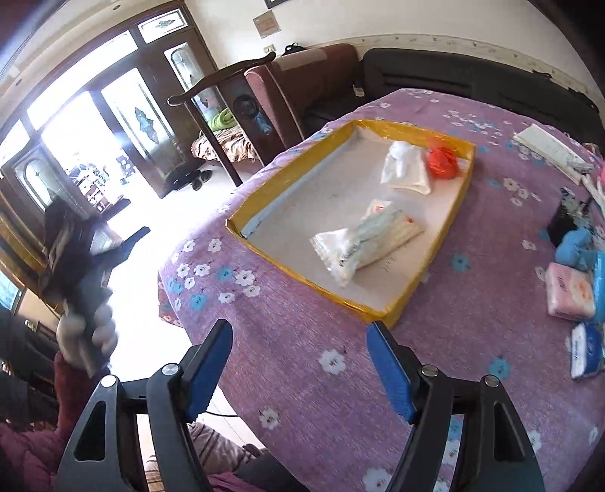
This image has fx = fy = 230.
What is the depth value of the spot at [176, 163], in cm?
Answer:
I'd estimate 258cm.
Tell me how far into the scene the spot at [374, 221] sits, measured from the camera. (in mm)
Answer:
Approximately 222mm.
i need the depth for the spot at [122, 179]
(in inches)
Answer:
119in.
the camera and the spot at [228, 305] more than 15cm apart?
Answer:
Yep
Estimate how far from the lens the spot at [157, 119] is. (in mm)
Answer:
Approximately 2119mm.
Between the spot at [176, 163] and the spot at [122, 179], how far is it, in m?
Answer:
Somewhere around 1.52m.
